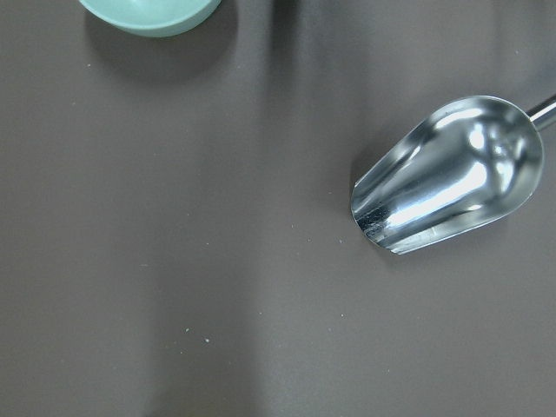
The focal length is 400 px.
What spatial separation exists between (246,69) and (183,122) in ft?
0.23

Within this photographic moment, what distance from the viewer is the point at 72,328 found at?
1.133ft

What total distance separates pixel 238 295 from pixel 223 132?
0.14 meters

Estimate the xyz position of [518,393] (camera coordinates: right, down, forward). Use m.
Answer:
(0.203, 0.158, 0.340)

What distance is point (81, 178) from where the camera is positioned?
34.8 cm

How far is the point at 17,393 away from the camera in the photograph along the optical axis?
13.57 inches

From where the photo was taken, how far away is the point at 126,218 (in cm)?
34.7

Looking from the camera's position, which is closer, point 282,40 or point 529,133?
point 529,133

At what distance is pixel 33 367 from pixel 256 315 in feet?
0.65

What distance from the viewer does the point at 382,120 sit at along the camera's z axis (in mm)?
348

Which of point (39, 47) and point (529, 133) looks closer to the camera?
point (529, 133)

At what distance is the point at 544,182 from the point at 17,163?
1.497 ft

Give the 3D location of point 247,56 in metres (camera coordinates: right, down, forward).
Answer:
(-0.028, -0.131, 0.351)

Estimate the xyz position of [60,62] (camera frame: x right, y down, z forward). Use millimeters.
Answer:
(-192, -128, 353)

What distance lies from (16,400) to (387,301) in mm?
330

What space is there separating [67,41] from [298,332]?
32.5 centimetres

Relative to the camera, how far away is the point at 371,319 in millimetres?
343

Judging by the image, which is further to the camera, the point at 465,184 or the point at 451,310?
the point at 451,310

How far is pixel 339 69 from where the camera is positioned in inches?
13.76

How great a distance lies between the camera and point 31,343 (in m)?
0.34

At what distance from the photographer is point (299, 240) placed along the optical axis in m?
0.35
